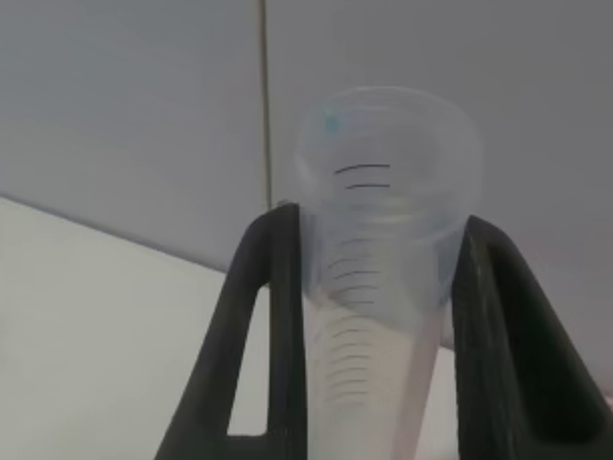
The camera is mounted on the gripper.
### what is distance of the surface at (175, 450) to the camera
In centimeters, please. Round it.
8 centimeters.

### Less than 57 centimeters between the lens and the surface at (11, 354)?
Yes.

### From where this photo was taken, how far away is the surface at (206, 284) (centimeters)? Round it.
44 centimeters.

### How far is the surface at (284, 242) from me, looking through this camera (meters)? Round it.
0.12 meters.

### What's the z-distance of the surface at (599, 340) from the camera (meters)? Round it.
0.35 meters.

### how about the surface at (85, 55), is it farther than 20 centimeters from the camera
Yes.

